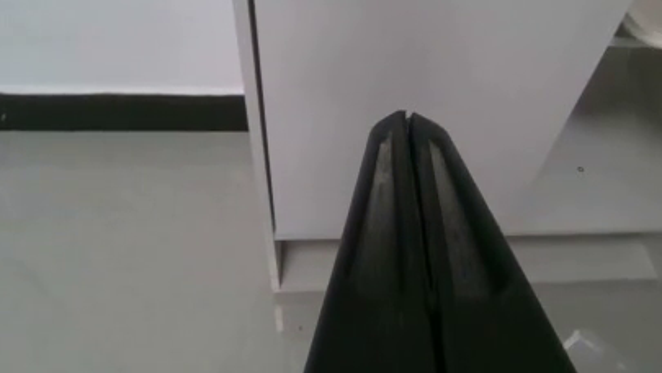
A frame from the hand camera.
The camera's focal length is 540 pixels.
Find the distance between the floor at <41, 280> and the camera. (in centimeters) Approximately 67.4 centimeters.
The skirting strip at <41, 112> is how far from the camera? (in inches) About 29.6 inches.
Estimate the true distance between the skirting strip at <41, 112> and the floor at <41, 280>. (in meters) The distance is about 0.235 meters.
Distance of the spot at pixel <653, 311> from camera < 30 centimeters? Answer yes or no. No
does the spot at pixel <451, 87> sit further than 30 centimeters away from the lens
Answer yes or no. Yes
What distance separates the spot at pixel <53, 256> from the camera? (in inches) Estimated at 27.2 inches.
